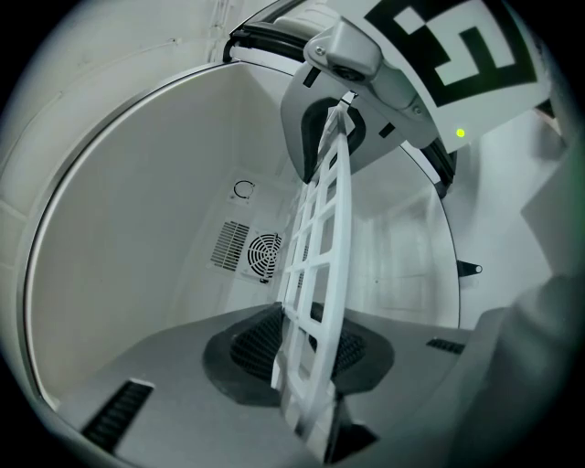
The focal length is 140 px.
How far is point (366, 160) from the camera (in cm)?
10.0
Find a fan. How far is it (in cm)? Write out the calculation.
Pixel: (265, 257)
Opposite edges: (257, 274), (267, 234)
Apparent size = √((267 - 257)² + (274 - 234)²) = 41 px
Real size ≈ 7.8 cm
Depth = focal length · real size / apparent size = 140 · 7.8 / 41 = 26.6 cm
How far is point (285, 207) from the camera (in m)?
0.305
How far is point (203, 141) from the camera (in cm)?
13.6
